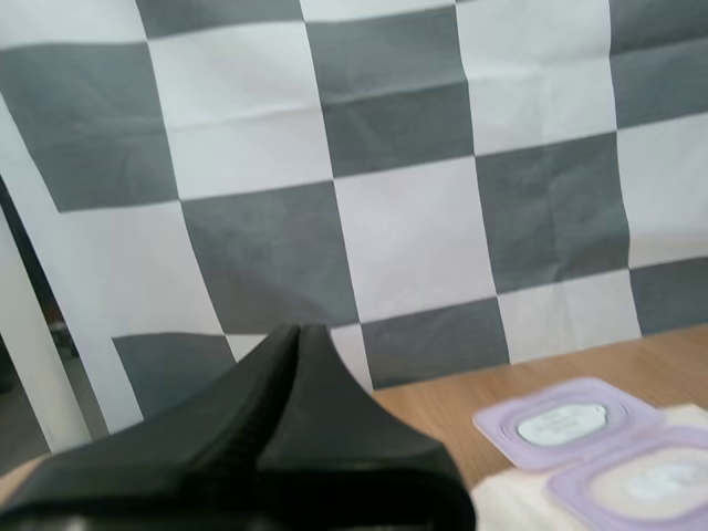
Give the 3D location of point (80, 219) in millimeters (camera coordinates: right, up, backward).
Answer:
(-289, 46, -437)

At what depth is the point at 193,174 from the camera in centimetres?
42.9

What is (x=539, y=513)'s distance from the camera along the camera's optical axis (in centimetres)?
20.8

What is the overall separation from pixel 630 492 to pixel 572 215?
333mm

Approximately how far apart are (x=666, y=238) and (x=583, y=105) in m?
0.175

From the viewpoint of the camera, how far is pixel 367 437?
0.065 m

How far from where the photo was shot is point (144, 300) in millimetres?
457

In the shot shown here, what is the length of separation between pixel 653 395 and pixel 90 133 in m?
0.585

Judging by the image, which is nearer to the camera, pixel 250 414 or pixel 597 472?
pixel 250 414

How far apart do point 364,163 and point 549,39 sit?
0.231 metres

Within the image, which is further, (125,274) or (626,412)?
(125,274)

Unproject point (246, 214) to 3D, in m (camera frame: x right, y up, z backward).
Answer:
(-0.118, 0.051, -0.441)

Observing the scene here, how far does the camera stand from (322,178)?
0.448m

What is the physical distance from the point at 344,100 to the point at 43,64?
0.284 metres

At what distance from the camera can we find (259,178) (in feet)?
1.437

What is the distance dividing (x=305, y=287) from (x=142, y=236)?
17.5 centimetres

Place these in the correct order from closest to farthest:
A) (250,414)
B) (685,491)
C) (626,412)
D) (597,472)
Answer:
(250,414) < (685,491) < (597,472) < (626,412)

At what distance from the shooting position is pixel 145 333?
0.468 m

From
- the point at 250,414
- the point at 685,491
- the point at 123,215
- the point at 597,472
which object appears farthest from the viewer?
the point at 123,215

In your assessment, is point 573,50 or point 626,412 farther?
point 573,50

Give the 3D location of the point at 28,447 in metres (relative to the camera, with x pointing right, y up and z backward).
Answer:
(-0.367, -0.202, -0.470)

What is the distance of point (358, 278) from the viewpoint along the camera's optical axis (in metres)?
0.462

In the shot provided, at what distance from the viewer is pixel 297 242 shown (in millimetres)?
452
